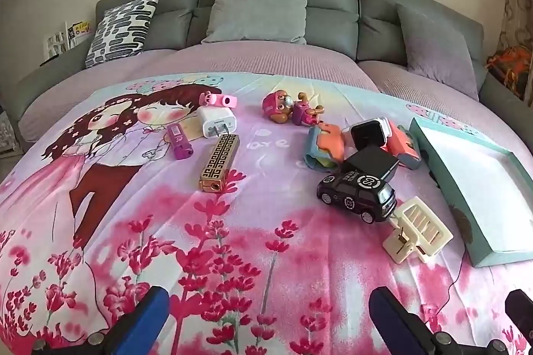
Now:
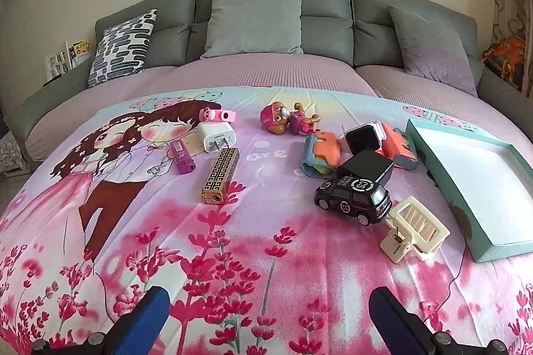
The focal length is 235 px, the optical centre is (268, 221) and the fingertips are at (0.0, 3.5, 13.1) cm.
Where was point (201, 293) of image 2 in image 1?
[198, 288]
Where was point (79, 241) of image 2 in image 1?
[68, 227]
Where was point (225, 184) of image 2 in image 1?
[225, 172]
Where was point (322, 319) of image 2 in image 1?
[324, 319]
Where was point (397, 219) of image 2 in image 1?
[403, 219]
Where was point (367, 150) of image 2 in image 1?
[372, 146]
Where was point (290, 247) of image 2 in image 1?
[292, 242]
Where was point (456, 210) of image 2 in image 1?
[457, 214]
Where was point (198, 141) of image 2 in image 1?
[197, 125]
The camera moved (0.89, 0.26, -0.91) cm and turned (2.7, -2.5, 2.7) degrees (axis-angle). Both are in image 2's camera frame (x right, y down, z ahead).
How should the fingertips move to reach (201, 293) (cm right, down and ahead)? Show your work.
Match in image 1: (198, 288)
Lens distortion: small
Without the rotation = (198, 288) rotated by (-2.7, 2.5, -2.7) degrees = (212, 302)
Parallax in x = 212 - 201 = 11 px
Pixels from centre = 212 - 268 = -56 px
Depth = (focal length · move right - pixels from centre · move ahead) / parallax = (235 · 0.89 - (-56) · (-0.91)) / 11 = (209.15 - 50.96) / 11 = 158.19 / 11 = 14.4 cm
Right of the camera ≈ -4.4 cm
Down from the camera ≈ 4.7 cm
From the fingertips = (right, down, depth) - fingertips = (-4.4, 4.7, 14.4) - (0.0, 3.5, 13.1) = (-4.4, 1.2, 1.3) cm
If I closed now, would that point be between the fingertips? maybe
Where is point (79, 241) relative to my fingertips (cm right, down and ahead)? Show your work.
Match in image 1: (68, 227)
Lens distortion: too large to triangulate
Estimated depth ≈ 18.7 cm
Right of the camera ≈ -19.8 cm
Down from the camera ≈ 2.1 cm
From the fingertips = (right, down, depth) - fingertips = (-19.8, 2.1, 18.7) - (0.0, 3.5, 13.1) = (-19.8, -1.4, 5.6) cm
If I closed now, would that point be between the fingertips? no
